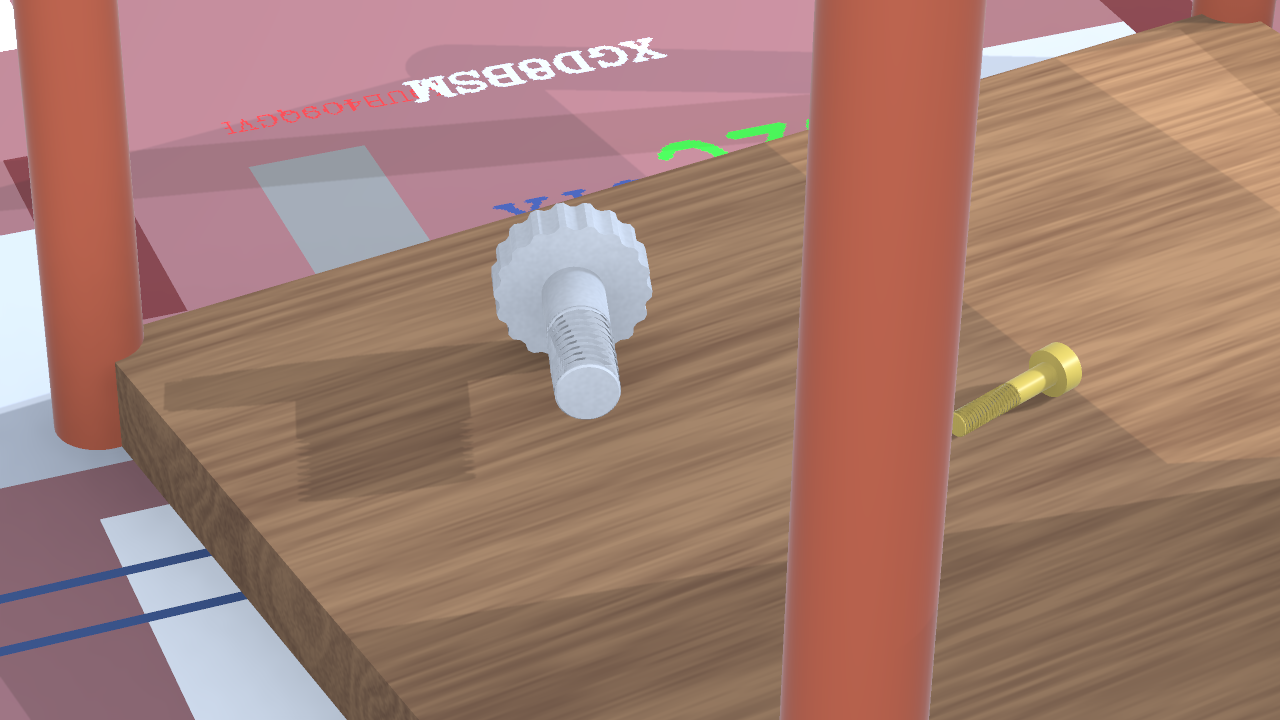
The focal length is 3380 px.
Prompt: What's the range from the camera to the bolt at column 1041, row 376? Answer in cm.
Response: Approx. 50.6 cm.

Prompt: Tell me the distance from the viewpoint to the surface at column 397, row 459. Answer in cm.
Response: Approx. 49.5 cm.

Prompt: Which sits in front relative to the camera, the surface at column 1231, row 700 or the surface at column 667, row 302?
Response: The surface at column 1231, row 700.

Prompt: For this image, determine the depth of the surface at column 159, row 484. Answer in cm.
Response: Approx. 51.3 cm.

Prompt: How far is the surface at column 1054, row 559 from me, looking through this camera? Answer in cm.
Response: Approx. 47.7 cm.

Prompt: Where along the depth axis is the surface at column 724, row 485, counting from the camera? Answer in cm.
Response: Approx. 49.1 cm.

Prompt: distance from the surface at column 724, row 485 to the bolt at column 1041, row 376? Answer in cm.
Response: Approx. 5.3 cm.

Prompt: Range to the surface at column 58, row 562? Answer in cm.
Response: Approx. 49.9 cm.

